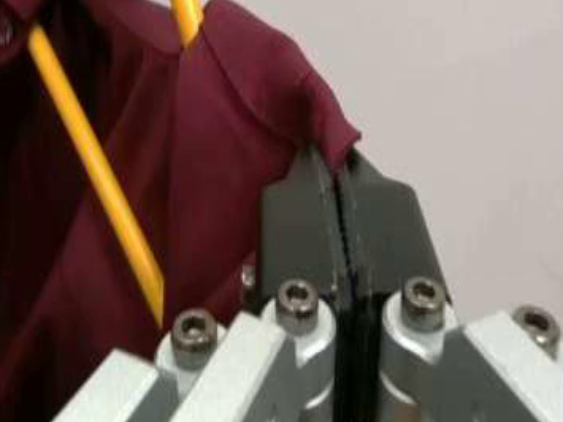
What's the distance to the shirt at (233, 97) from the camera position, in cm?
~14.6 centimeters
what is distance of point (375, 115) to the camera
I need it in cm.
~67.7 centimeters
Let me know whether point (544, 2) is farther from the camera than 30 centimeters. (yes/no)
Yes
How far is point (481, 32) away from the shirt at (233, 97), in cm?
~54.0 centimeters
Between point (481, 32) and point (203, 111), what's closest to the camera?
Point (203, 111)
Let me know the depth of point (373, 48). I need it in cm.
~65.5 centimeters
